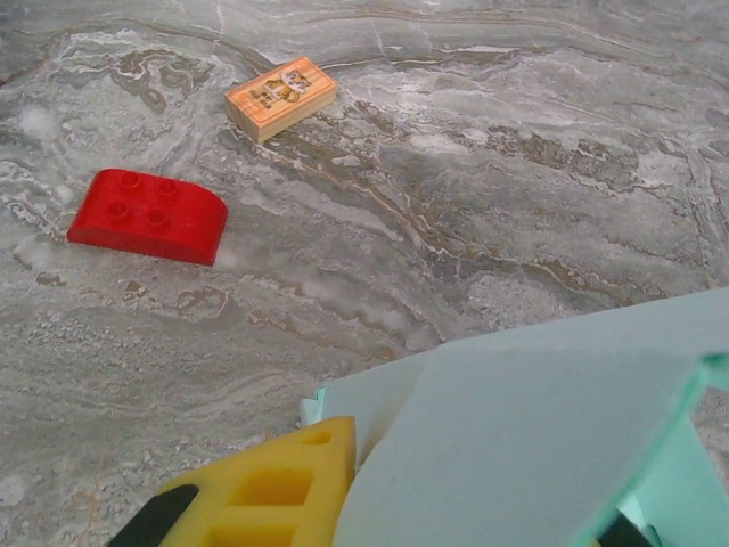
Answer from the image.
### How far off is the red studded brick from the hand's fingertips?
Around 151 mm.

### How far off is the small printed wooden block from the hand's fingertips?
Around 212 mm.

